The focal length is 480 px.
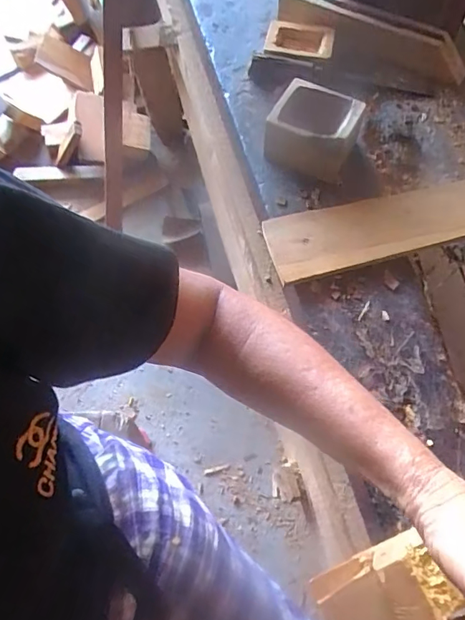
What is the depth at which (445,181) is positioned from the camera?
0.634m

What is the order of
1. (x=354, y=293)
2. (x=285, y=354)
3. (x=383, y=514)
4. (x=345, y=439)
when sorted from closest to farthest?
(x=345, y=439)
(x=285, y=354)
(x=383, y=514)
(x=354, y=293)

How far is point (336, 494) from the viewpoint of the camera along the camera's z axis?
20.64 inches

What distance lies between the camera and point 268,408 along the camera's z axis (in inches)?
14.32

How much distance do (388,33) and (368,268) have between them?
0.410m

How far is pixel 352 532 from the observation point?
0.508 m

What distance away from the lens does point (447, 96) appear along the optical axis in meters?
0.685

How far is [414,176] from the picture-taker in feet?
2.165

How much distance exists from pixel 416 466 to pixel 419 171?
1.621ft

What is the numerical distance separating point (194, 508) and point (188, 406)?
0.666 meters

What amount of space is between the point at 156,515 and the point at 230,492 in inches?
26.22

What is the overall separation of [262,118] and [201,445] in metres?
0.771

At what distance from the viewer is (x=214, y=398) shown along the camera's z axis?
1.179m

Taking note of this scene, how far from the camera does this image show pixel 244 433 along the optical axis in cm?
114.2

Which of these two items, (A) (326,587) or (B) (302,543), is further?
(B) (302,543)

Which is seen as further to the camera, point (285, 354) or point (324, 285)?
point (324, 285)

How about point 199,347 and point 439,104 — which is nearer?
point 199,347

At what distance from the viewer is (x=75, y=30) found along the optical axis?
1.816 metres

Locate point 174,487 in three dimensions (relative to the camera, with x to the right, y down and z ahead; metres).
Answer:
(-0.062, 0.190, 0.519)

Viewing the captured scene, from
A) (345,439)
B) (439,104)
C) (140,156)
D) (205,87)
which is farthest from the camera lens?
(140,156)

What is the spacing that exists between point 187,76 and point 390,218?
1.552 feet

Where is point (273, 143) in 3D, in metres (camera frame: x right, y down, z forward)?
(0.054, -0.218, 0.635)

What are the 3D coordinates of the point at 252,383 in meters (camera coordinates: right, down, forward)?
(0.015, 0.054, 0.358)
